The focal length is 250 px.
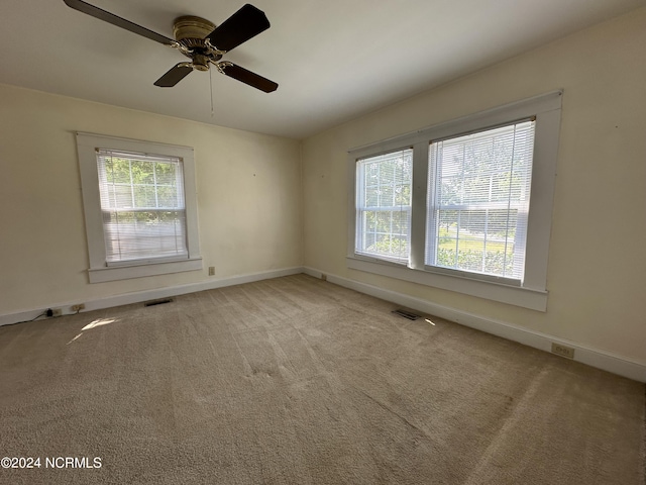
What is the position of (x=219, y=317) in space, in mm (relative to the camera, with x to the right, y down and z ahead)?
(-1208, 878, 2969)

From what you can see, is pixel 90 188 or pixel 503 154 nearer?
pixel 503 154

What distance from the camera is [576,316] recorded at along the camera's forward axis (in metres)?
2.04

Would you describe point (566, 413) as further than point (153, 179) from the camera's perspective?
No

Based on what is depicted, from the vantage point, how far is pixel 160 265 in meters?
3.64

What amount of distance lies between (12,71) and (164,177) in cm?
154

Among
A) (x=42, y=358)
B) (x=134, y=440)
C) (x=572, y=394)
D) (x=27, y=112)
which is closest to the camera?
(x=134, y=440)

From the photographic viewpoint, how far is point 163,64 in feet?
7.52

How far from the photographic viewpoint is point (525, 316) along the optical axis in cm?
230

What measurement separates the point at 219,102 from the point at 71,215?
2.22 meters

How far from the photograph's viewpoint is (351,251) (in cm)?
398

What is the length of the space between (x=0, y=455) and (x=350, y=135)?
4236mm

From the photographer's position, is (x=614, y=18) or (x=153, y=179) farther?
(x=153, y=179)

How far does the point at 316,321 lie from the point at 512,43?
3053 mm

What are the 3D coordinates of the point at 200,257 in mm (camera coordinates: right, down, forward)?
(-1904, 227, 3949)

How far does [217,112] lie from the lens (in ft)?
11.2

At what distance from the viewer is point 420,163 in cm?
296

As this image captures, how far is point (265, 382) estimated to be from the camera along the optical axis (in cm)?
183

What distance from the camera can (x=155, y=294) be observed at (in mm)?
3609

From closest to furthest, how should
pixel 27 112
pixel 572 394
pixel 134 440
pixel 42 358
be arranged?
pixel 134 440
pixel 572 394
pixel 42 358
pixel 27 112

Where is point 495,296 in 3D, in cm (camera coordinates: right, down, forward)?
(167, 52, 246)

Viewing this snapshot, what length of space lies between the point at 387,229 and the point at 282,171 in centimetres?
235

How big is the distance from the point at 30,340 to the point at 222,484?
2714 mm
